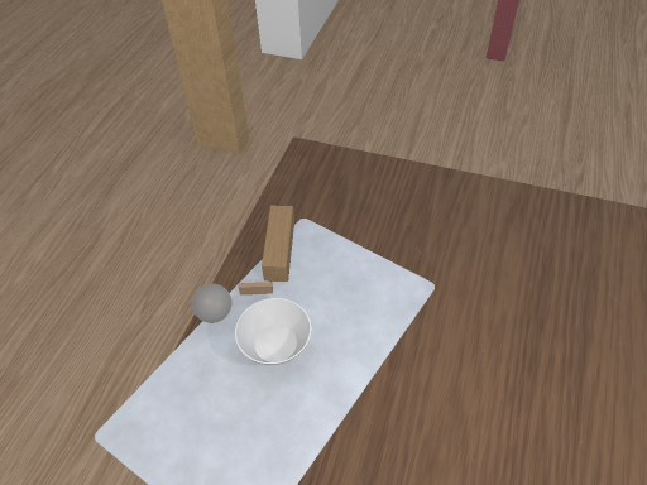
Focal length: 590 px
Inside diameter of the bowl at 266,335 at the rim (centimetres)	12.7
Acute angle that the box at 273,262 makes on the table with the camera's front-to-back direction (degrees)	5
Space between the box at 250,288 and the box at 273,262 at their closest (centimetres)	1.9
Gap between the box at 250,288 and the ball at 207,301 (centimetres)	2.5
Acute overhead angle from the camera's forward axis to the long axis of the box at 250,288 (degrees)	90
